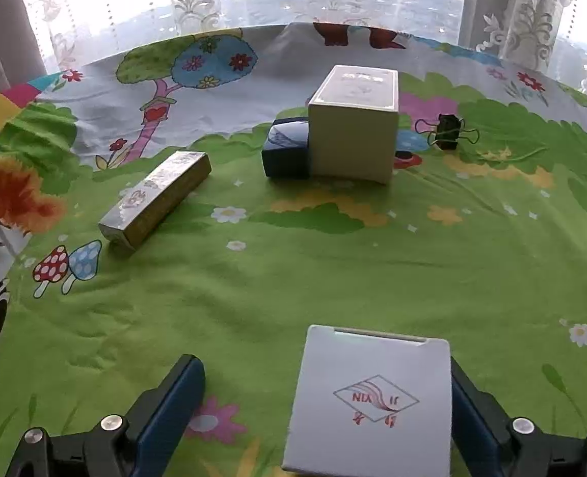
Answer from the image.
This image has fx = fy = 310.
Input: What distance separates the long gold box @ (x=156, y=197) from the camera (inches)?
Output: about 6.7in
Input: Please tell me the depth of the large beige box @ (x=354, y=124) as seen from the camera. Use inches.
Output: about 6.5in
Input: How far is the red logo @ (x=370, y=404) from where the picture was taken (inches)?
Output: about 2.6in
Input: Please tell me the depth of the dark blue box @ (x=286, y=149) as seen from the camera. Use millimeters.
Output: about 186mm
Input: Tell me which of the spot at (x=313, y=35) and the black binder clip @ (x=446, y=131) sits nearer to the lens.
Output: the black binder clip @ (x=446, y=131)
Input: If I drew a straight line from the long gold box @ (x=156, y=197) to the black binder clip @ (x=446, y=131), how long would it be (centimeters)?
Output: about 21.0cm
